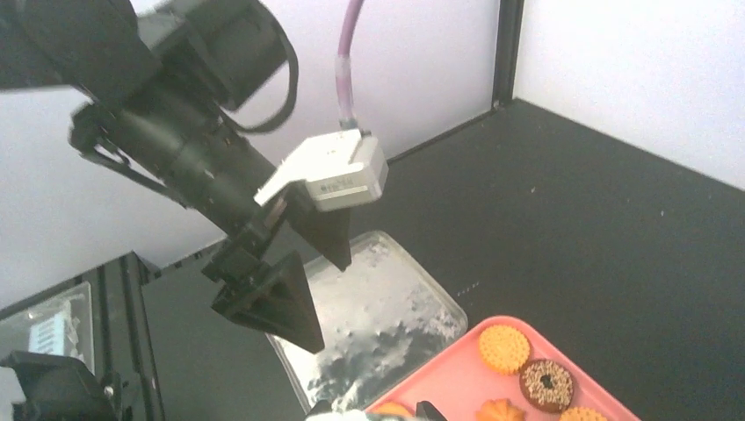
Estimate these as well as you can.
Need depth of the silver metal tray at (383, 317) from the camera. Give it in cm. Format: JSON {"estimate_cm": 41.4}
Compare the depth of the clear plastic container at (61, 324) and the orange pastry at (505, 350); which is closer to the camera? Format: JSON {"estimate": "orange pastry"}
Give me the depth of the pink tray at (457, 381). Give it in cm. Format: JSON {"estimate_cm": 35.3}
